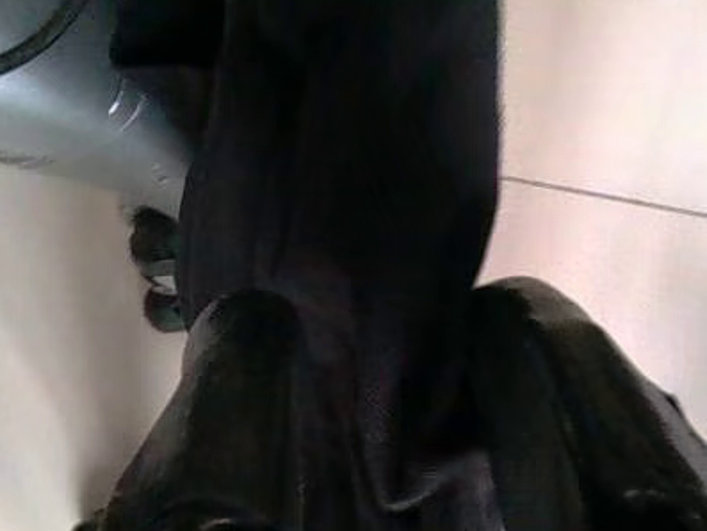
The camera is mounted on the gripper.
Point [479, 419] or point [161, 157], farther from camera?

point [161, 157]

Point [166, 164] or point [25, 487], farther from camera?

point [25, 487]

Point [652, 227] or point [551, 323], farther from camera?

point [652, 227]

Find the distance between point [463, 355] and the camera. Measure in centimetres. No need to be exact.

9 centimetres

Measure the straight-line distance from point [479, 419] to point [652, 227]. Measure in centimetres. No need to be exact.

78 centimetres

